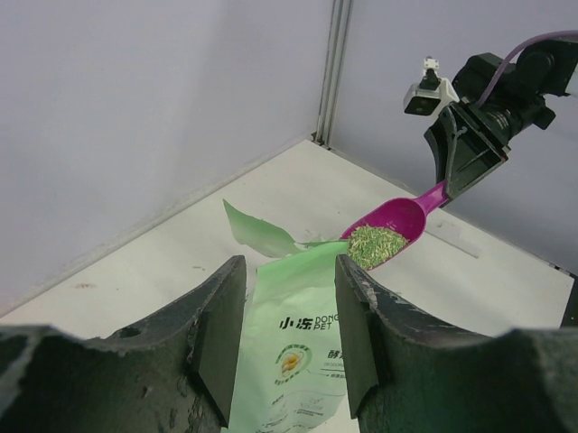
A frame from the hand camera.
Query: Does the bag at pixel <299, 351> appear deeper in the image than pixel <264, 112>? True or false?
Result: False
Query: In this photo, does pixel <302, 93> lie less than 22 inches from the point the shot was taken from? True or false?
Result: False
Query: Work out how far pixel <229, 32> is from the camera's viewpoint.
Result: Approx. 24.5 inches
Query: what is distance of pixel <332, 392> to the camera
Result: Approx. 15.2 inches
